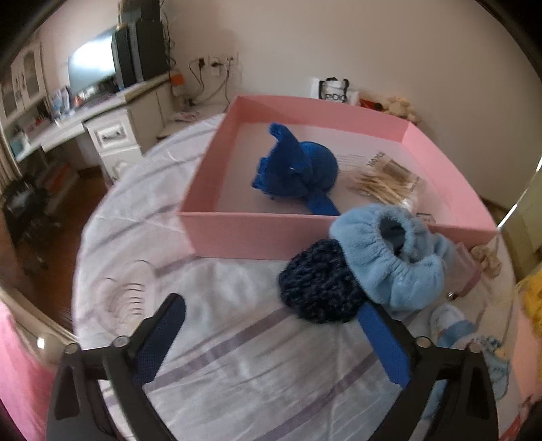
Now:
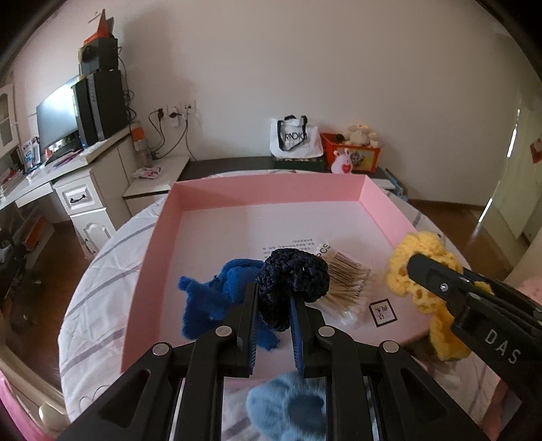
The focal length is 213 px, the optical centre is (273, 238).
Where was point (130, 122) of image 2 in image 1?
[169, 69]
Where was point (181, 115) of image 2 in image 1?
[222, 66]
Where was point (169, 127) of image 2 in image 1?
[210, 76]
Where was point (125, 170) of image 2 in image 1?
[161, 113]
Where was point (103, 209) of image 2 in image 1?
[137, 147]
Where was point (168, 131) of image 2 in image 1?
[208, 80]
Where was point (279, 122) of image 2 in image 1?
[321, 82]
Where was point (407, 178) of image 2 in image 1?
hidden
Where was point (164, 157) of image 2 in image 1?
[202, 104]
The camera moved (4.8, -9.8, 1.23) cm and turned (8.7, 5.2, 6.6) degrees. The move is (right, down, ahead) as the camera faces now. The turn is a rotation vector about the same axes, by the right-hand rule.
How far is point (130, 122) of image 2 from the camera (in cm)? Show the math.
Same point in image 1: (169, 69)
Lens distortion: too large to triangulate
Depth ≈ 91.7 cm
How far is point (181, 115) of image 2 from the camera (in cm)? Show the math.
Same point in image 1: (222, 66)
Lens distortion: too large to triangulate
Depth ≈ 100.3 cm
